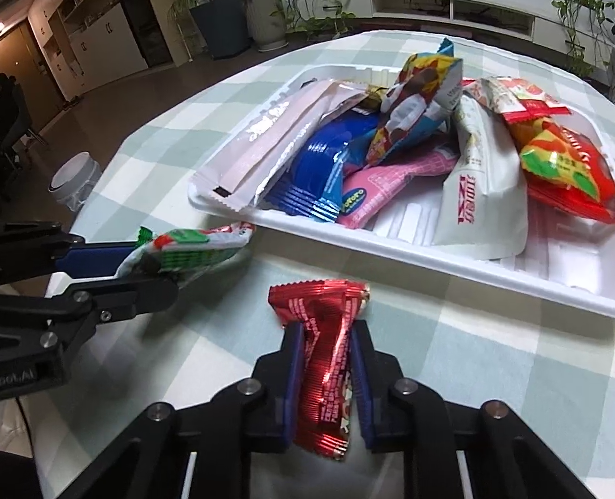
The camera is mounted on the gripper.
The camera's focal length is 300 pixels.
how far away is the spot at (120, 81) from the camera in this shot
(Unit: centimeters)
274.1
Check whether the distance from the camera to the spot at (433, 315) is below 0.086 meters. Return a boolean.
False
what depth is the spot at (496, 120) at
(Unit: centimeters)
13.8
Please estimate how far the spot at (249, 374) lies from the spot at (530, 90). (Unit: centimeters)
21.5
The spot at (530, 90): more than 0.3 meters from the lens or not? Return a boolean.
False
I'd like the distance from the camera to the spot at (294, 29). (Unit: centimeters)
173.9
